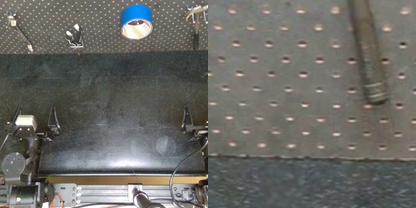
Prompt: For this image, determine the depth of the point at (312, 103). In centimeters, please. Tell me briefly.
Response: I'd estimate 36.7 cm.

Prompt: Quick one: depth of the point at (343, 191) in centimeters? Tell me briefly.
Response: It's 34.9 cm away.

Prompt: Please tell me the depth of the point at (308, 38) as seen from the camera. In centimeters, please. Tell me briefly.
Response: Its depth is about 34.4 cm.

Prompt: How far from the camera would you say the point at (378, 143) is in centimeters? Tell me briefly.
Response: 37.5 cm from the camera.

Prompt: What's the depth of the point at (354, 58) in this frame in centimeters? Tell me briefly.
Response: Depth: 34.6 cm.

